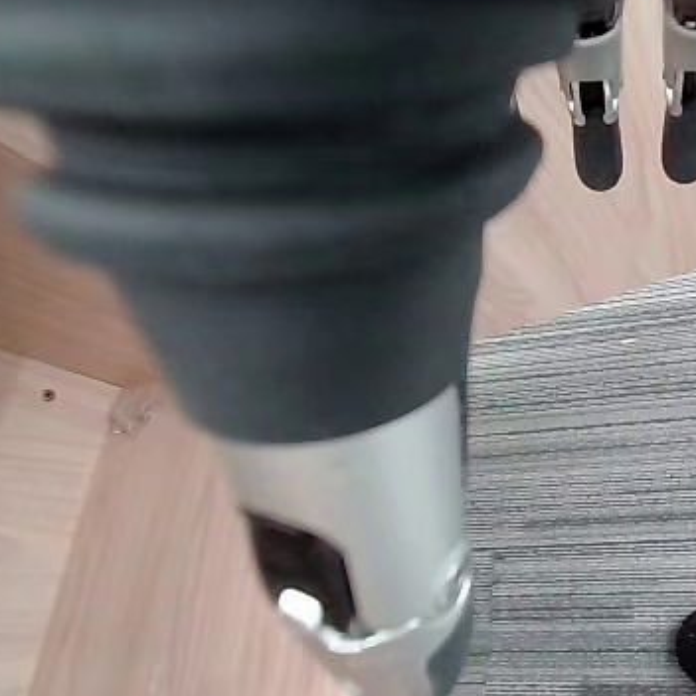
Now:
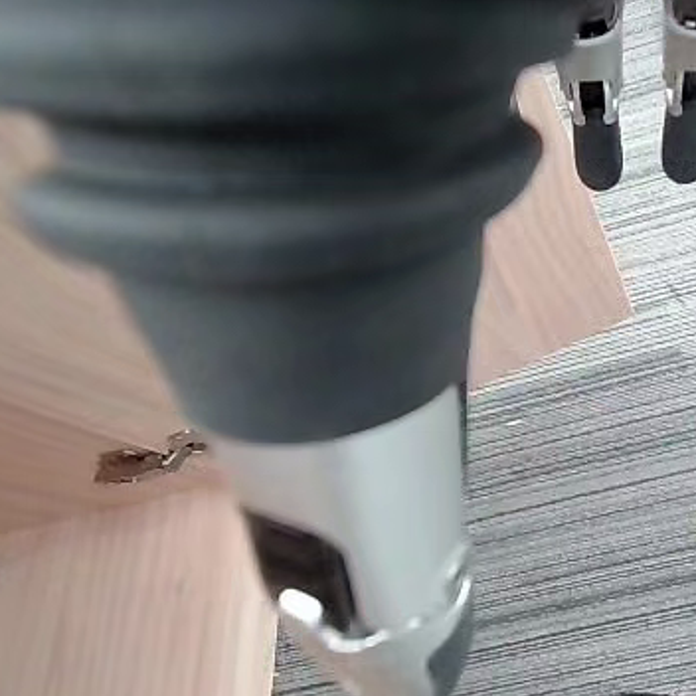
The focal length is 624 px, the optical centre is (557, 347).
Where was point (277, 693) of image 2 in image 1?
hidden
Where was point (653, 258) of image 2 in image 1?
out of view
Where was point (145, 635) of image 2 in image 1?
hidden
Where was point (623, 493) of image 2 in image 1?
out of view
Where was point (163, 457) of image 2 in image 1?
hidden
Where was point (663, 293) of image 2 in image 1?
out of view
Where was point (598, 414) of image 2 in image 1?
out of view
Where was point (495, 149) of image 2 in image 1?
on the gripper
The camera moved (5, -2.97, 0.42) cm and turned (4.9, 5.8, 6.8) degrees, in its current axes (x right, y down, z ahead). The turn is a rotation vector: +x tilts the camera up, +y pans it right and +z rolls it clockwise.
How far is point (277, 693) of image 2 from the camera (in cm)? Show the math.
Match in image 1: hidden, so can't triangulate
Estimated depth ≈ 52.8 cm
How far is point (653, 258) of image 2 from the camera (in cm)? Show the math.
Match in image 1: out of view, so can't triangulate
Estimated depth ≈ 66.6 cm
